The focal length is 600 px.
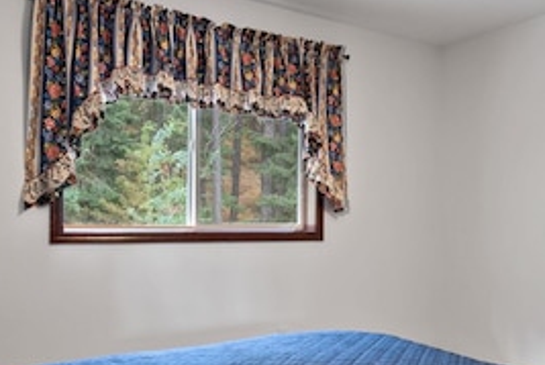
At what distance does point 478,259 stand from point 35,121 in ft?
9.02

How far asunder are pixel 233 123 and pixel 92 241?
3.43ft

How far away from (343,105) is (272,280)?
1215mm

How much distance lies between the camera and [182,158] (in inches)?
138

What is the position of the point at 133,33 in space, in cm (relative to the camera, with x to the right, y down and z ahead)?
(-66, -73, 324)

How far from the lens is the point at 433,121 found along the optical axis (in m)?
4.32

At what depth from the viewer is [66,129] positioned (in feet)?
10.1

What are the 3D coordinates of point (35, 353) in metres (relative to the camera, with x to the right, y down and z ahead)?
(-1.08, 0.81, 2.98)

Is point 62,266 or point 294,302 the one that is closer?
point 62,266

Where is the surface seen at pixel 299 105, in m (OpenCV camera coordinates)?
(0.18, -0.45, 3.66)

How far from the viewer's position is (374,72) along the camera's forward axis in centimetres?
407

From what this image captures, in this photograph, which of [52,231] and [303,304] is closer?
[52,231]

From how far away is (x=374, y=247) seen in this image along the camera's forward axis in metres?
3.96

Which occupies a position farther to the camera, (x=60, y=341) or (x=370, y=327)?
(x=370, y=327)

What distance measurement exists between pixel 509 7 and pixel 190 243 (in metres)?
2.31

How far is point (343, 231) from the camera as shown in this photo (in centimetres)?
385

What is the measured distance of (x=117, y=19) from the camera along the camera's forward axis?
10.6 ft

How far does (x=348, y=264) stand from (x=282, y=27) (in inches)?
59.3

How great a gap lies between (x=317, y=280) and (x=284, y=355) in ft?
5.34

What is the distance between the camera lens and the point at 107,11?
3.22 metres

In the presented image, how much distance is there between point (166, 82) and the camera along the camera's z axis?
3.27m
